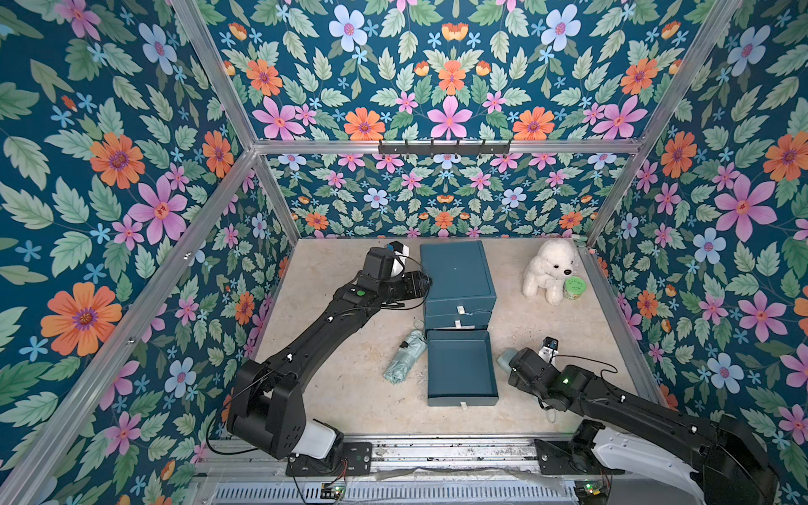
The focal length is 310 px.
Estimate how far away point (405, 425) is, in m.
0.805
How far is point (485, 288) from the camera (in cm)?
80.6
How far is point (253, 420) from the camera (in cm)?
43.6
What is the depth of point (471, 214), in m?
1.174
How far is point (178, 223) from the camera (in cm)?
70.4
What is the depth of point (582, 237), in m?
1.238
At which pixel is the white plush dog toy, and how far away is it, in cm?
(556, 261), 92.3 cm
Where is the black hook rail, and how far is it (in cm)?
(458, 150), 93.6 cm
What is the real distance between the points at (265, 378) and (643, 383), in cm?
97.7
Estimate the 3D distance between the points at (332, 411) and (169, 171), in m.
0.691
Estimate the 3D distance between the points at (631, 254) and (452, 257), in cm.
62.9
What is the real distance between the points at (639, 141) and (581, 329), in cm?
60.0
